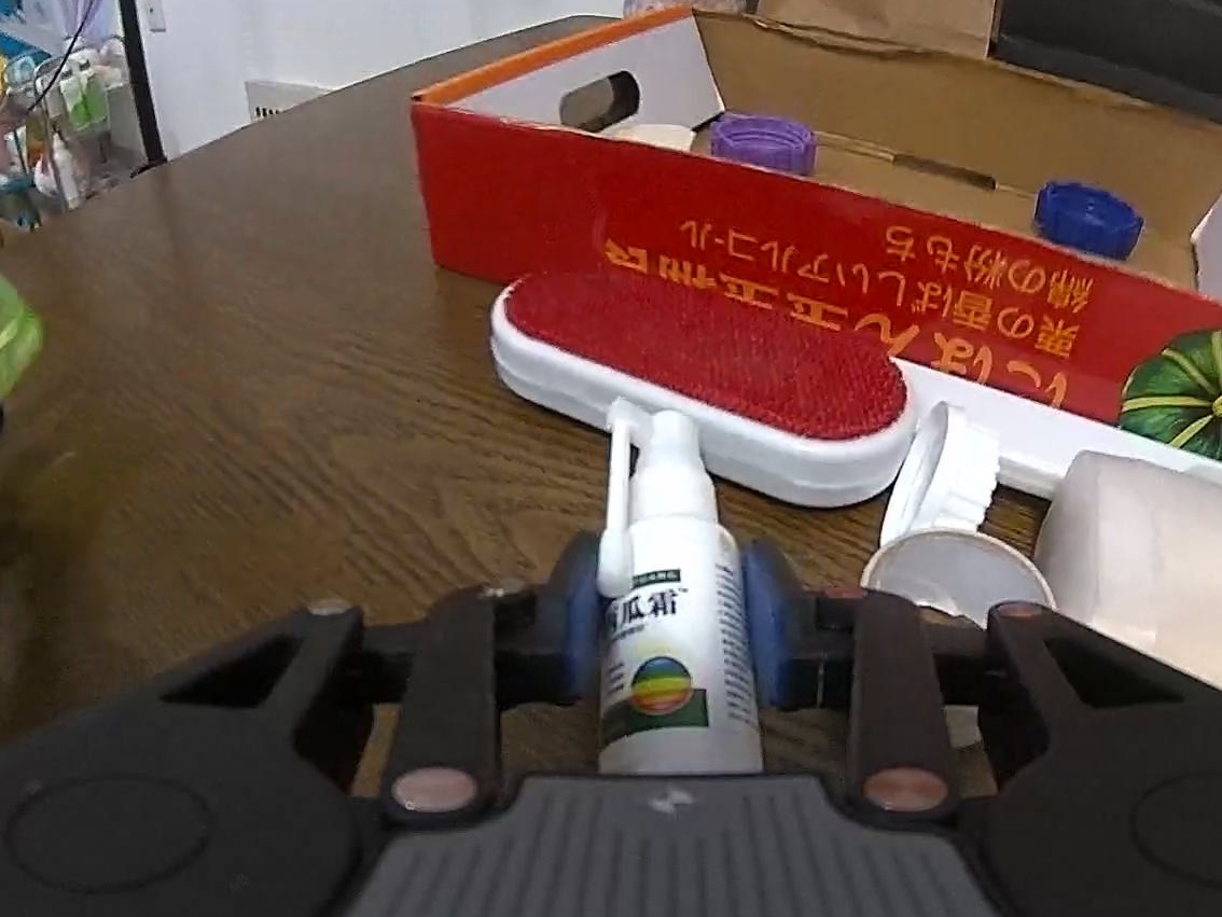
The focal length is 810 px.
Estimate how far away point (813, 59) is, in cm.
42.5
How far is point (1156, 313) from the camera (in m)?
0.186
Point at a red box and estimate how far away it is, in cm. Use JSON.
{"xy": [889, 279], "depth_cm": 22.3}
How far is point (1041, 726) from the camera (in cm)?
6.4
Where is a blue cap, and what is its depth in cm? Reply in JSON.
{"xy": [1088, 214], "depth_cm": 34.0}
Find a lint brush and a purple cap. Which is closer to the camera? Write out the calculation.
Lint brush: at (706, 387), depth: about 21.5 cm
Purple cap: at (762, 141), depth: about 38.8 cm
Depths: 21.5 < 38.8
Closer to the camera: lint brush
